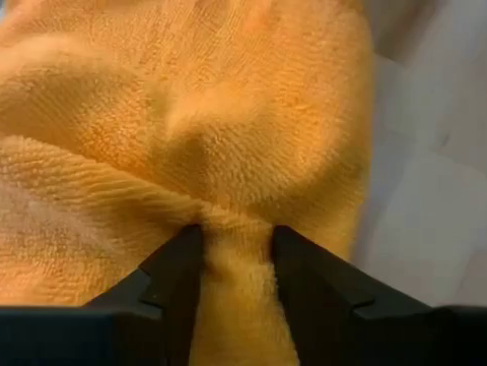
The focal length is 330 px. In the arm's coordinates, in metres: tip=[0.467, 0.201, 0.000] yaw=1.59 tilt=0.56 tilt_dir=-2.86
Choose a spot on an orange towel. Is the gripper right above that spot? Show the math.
Orange towel: at (234, 266)
Spot straight below the gripper: (241, 243)
Error right in the image ≈ -0.001 m
Error up in the image ≈ -0.007 m
Image right, in the arm's axes = (cos(yaw), sin(yaw)) = (cos(1.59), sin(1.59)) = (-0.019, 1.000)
Image up, in the arm's axes = (-sin(yaw), cos(yaw)) = (-1.000, -0.019)
Move = error right × image right + error up × image up = -0.001 × (-0.019, 1.000) + (-0.007) × (-1.000, -0.019) = (0.007, -0.001) m
Target = tip + move = (0.467, 0.201) + (0.007, -0.001) = (0.474, 0.200) m
Length of the move = √(0.007² + (-0.001)²) = 0.007 m
Lined up (within 0.02 m)? 0.007 < 0.02, so yes
